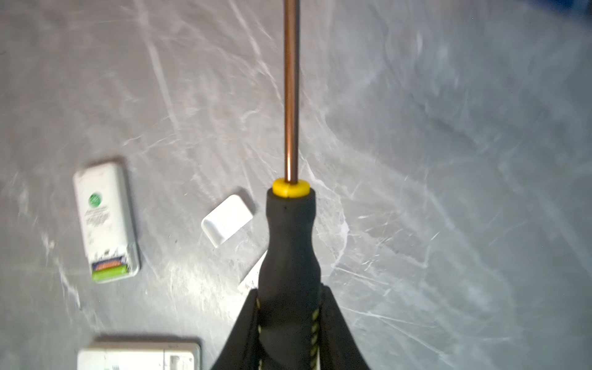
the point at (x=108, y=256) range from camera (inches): 9.6
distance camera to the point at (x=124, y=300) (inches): 10.0
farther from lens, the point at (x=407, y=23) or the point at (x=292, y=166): point at (x=407, y=23)
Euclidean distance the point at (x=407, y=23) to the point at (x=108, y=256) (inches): 17.5
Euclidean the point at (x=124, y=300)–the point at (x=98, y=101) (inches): 9.3
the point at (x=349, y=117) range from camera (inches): 9.9
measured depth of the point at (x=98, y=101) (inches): 10.5
